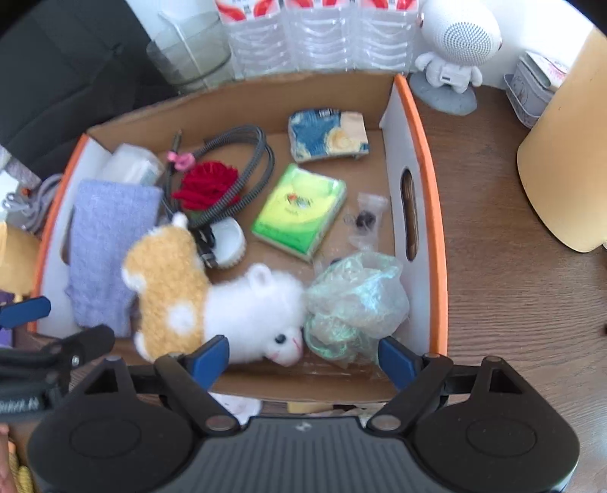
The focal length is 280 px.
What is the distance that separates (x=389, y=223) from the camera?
0.21 meters

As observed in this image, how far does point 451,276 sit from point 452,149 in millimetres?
129

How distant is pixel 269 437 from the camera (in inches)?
2.03

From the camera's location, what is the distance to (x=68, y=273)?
0.21m

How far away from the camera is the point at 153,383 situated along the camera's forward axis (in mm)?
77

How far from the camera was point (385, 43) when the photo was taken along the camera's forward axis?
0.19 meters

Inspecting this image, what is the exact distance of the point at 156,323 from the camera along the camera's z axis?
6.29 inches

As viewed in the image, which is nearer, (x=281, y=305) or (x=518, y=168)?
(x=281, y=305)

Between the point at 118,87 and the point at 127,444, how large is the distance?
0.32 m

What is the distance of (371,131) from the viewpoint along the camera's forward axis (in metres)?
0.24

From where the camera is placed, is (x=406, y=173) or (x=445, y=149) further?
(x=445, y=149)

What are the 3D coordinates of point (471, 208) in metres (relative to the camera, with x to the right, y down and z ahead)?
(0.146, -0.058, 0.213)

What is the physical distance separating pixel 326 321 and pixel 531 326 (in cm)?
18.5

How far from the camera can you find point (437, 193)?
0.474ft

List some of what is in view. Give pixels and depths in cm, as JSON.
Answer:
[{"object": "box", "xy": [427, 159], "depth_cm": 15.1}]

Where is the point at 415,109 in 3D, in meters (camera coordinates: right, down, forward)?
(0.077, -0.115, 0.162)

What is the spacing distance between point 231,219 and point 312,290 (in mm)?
99
